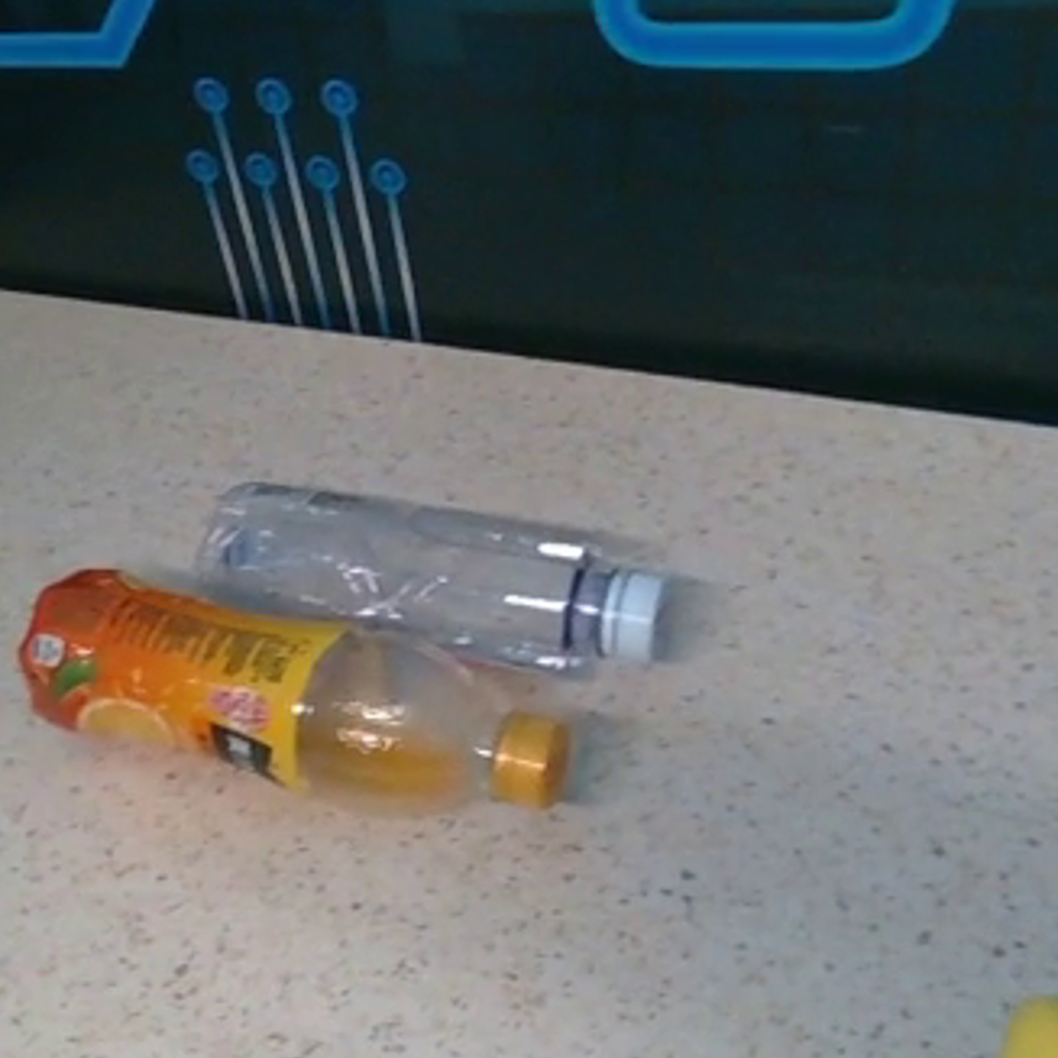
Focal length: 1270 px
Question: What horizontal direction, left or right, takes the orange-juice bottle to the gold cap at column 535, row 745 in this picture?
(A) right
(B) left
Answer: A

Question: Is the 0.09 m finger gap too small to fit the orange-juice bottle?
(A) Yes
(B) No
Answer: B

